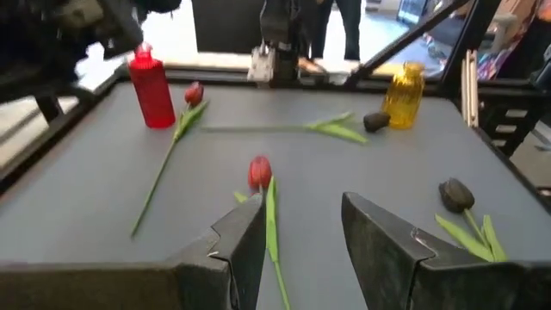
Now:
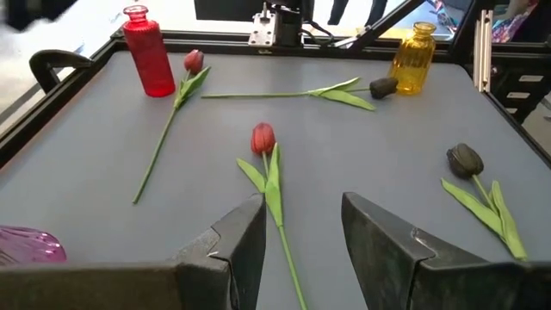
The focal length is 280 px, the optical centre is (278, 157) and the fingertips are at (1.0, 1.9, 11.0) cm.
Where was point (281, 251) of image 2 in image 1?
[276, 286]
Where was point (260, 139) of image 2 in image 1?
[257, 173]
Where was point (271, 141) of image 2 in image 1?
[268, 175]
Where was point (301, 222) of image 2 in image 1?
[297, 257]
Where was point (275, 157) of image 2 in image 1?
[271, 190]
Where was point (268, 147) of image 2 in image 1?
[264, 181]
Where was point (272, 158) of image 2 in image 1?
[268, 192]
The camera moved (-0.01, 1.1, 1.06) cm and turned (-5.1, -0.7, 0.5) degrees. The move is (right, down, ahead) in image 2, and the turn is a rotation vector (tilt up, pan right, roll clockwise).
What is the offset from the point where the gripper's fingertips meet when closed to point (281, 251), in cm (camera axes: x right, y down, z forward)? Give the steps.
Match in image 1: (276, 286)
Lens distortion: small
Without the rotation = (276, 286) rotated by (5.1, 0.7, -0.5) degrees = (280, 257)
Parallax in y = 257 - 251 = 6 px, too small to triangulate
Estimated depth ≈ 28.3 cm
Right of the camera = (x - centre x) · depth / focal length = (281 - 278) · 28.3 / 280 = 0.3 cm
Down from the camera = (y - centre y) · depth / focal length = (251 - 157) · 28.3 / 280 = 9.5 cm
Offset = (right, down, depth) - fingertips = (0.3, 9.5, 28.3) - (1.0, 1.9, 11.0) = (-0.7, 7.6, 17.3) cm
Would the fingertips close on that exact spot? no
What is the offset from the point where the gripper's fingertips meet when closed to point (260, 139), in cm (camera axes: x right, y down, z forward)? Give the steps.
Match in image 1: (257, 173)
Lens distortion: small
Without the rotation = (257, 173) rotated by (5.1, 0.7, -0.5) degrees = (260, 148)
Parallax in y = 148 - 139 = 9 px, too small to triangulate
Estimated depth ≈ 36.5 cm
Right of the camera = (x - centre x) · depth / focal length = (260 - 278) · 36.5 / 280 = -2.3 cm
Down from the camera = (y - centre y) · depth / focal length = (139 - 157) · 36.5 / 280 = -2.3 cm
Offset = (right, down, depth) - fingertips = (-2.3, -2.3, 36.5) - (1.0, 1.9, 11.0) = (-3.3, -4.2, 25.5) cm
Would the fingertips close on that exact spot? no
